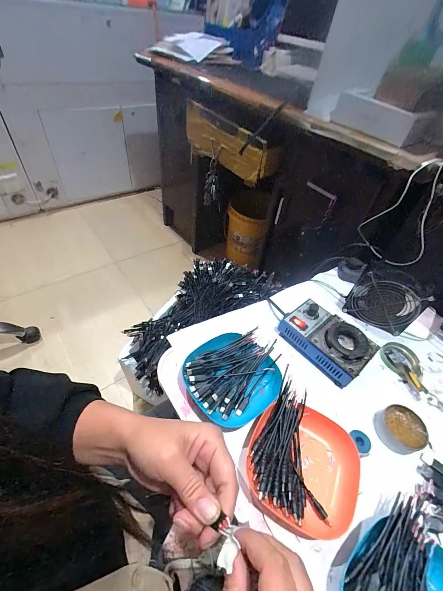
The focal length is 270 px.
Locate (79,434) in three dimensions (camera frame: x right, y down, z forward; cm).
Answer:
(-14.5, 14.2, 27.9)

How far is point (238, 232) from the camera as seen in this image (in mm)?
1305

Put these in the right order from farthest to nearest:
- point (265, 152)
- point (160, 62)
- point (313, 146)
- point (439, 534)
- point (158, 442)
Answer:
1. point (160, 62)
2. point (265, 152)
3. point (313, 146)
4. point (439, 534)
5. point (158, 442)

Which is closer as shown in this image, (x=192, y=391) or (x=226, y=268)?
(x=192, y=391)

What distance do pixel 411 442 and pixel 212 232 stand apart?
125.8 centimetres

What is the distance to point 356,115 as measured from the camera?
1.933 ft

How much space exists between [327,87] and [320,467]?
0.752 metres

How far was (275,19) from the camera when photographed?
0.993m

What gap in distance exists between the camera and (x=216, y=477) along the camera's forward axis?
0.739ft

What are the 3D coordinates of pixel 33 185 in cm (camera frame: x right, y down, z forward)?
(-90.3, -52.9, 131.0)

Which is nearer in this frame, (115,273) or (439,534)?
(439,534)

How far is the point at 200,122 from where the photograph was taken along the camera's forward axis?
2.939ft

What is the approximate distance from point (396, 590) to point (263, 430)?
19.6 centimetres

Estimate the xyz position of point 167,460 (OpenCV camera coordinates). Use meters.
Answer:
(-0.044, 0.135, 0.224)

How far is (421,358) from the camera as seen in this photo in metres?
0.526

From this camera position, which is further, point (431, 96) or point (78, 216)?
point (78, 216)

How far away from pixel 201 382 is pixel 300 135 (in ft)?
2.082

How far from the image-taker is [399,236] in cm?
59.5

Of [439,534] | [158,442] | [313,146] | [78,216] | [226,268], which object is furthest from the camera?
[78,216]

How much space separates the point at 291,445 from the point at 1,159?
1525 millimetres

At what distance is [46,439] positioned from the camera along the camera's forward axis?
286 millimetres

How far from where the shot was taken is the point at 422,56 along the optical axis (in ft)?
1.655

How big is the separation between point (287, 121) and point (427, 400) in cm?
67.0
